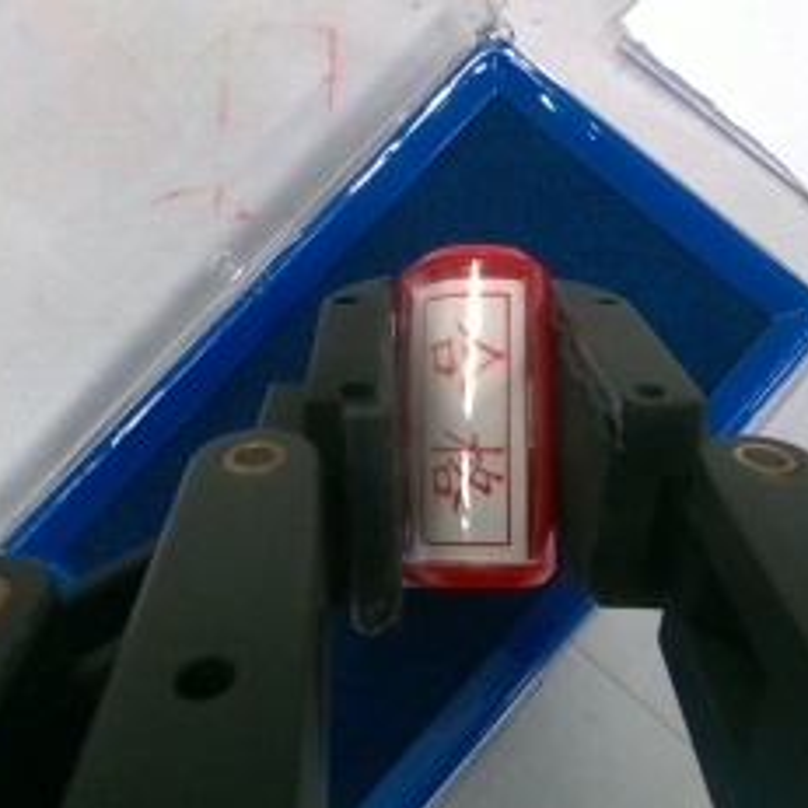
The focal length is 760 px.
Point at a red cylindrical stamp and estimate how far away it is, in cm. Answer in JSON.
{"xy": [470, 299], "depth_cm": 10.5}
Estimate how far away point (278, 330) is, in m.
0.138
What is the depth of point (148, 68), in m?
0.161
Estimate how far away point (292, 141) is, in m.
0.158
